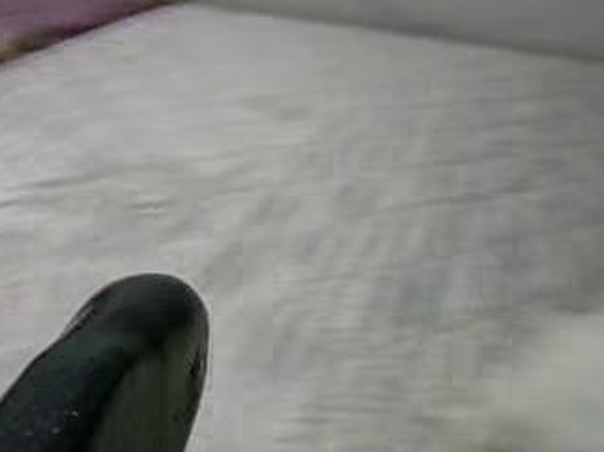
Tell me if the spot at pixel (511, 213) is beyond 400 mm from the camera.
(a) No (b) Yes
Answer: (b)
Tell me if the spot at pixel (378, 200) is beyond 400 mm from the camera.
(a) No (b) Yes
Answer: (b)
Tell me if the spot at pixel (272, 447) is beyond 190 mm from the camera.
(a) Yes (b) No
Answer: (a)
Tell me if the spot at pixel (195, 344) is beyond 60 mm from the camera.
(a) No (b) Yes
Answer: (b)
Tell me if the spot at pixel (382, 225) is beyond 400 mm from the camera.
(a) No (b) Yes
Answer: (b)
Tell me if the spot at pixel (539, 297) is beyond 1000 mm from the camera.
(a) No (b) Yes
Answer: (a)
